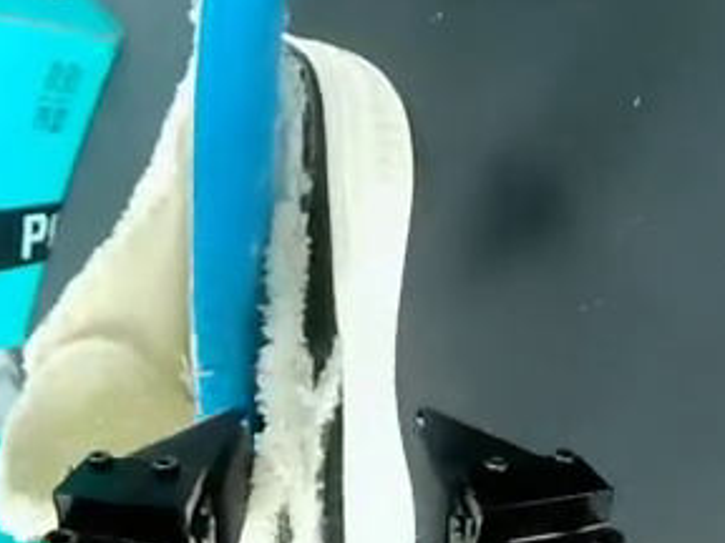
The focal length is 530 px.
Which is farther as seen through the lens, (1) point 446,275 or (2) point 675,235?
(1) point 446,275

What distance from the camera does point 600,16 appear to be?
0.451ft

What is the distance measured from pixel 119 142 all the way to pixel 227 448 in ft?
0.78

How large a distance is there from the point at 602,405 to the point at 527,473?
0.08m

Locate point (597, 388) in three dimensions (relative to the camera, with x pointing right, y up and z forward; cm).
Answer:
(7.2, -3.7, 15.0)

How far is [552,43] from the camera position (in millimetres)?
147

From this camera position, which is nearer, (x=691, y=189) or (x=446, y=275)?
(x=691, y=189)

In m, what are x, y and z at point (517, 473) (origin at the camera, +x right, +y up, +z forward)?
(0.027, -0.036, 0.086)

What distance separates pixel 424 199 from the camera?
17.7cm

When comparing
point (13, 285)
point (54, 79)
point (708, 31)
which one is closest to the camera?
point (708, 31)

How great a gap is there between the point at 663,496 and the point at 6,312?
0.42m

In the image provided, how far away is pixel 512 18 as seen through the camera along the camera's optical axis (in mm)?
153

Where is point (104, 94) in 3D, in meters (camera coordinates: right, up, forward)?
(-0.156, 0.106, 0.282)

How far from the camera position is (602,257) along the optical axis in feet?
0.48

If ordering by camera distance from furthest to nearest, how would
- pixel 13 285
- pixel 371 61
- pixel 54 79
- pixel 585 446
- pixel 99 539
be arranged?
pixel 13 285 → pixel 54 79 → pixel 371 61 → pixel 585 446 → pixel 99 539

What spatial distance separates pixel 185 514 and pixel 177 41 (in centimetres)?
23.9

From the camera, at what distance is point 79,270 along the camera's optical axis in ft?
1.02

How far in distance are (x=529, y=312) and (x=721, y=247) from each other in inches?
2.49

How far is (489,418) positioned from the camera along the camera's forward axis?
0.17m

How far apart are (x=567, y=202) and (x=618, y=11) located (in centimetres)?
6.2

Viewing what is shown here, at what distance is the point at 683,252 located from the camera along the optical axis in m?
0.13

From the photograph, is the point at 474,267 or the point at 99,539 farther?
the point at 474,267

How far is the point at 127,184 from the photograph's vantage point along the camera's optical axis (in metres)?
0.27
